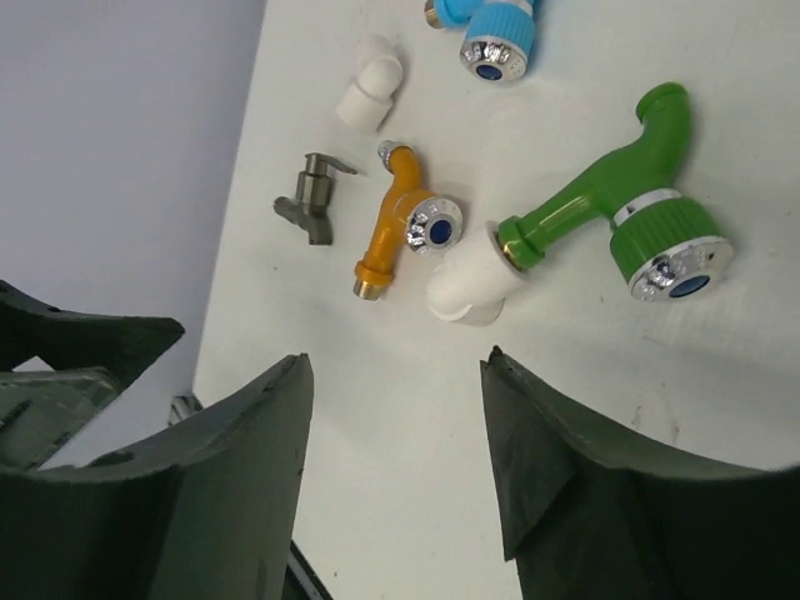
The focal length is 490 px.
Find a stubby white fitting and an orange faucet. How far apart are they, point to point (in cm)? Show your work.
Stubby white fitting: at (476, 278), depth ≈ 24.1 cm
Orange faucet: at (420, 219), depth ≈ 28.6 cm
Offset in the image plane ≈ 4.5 cm
Depth offset = 28.6 - 24.1 = 4.5 cm
Distance = sqrt(offset in the image plane^2 + depth offset^2) = sqrt(4.5^2 + 4.5^2) = 6.4 cm
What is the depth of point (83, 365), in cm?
28.8
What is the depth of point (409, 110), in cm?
36.2
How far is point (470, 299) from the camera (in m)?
0.25
